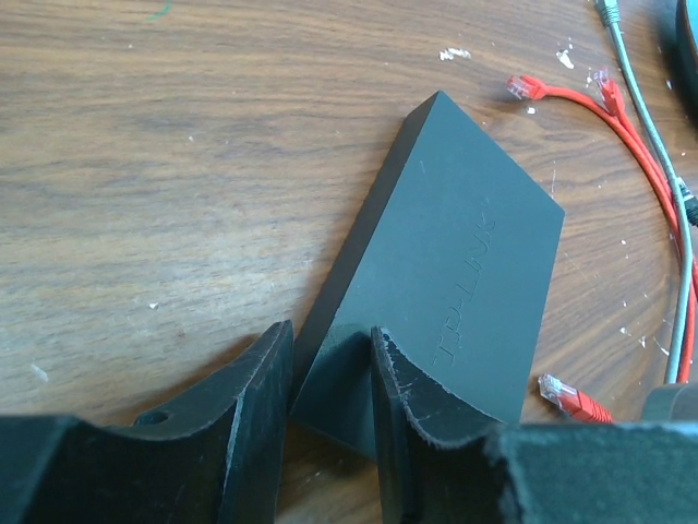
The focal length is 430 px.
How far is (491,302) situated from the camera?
0.19 meters

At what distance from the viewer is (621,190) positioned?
32.3cm

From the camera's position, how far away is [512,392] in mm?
185

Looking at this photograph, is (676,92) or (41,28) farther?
(676,92)

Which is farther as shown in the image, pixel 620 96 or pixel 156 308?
pixel 620 96

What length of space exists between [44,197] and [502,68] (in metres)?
0.26

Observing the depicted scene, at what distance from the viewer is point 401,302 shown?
0.16m

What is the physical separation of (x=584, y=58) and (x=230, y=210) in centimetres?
32.5

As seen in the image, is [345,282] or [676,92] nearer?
[345,282]

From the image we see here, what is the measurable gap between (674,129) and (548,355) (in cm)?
31.6

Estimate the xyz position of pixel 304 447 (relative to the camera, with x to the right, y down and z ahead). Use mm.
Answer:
(-19, 67, 157)

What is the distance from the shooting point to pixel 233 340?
0.15m

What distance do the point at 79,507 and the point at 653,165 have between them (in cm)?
42.7

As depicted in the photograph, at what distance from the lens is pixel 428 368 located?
0.16 meters

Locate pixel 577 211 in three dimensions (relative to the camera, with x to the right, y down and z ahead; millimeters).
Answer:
(149, -37, 285)

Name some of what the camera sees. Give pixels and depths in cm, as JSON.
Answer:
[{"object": "switch", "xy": [458, 263], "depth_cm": 18.2}]

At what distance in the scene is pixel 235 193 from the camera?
0.16 metres

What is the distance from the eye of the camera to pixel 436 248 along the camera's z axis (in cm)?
17.8
